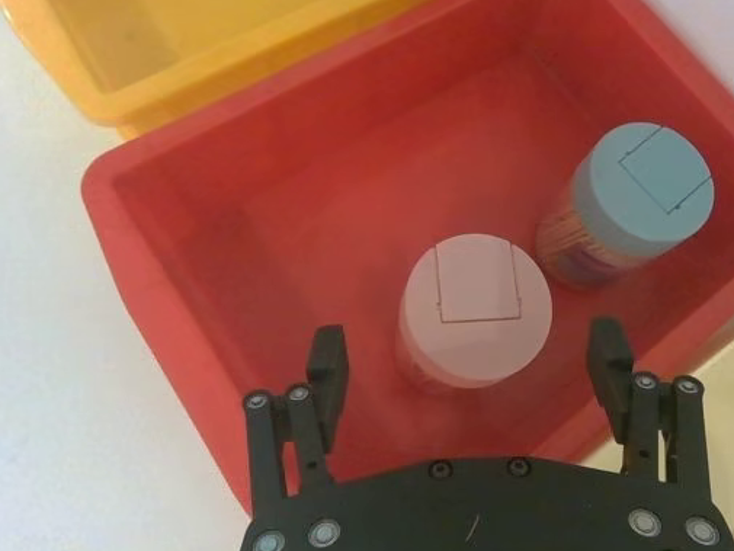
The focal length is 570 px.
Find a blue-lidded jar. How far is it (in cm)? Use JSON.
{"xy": [640, 195], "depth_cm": 21.0}
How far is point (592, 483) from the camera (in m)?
0.110
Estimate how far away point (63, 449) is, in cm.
23.5
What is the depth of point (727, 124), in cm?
24.5
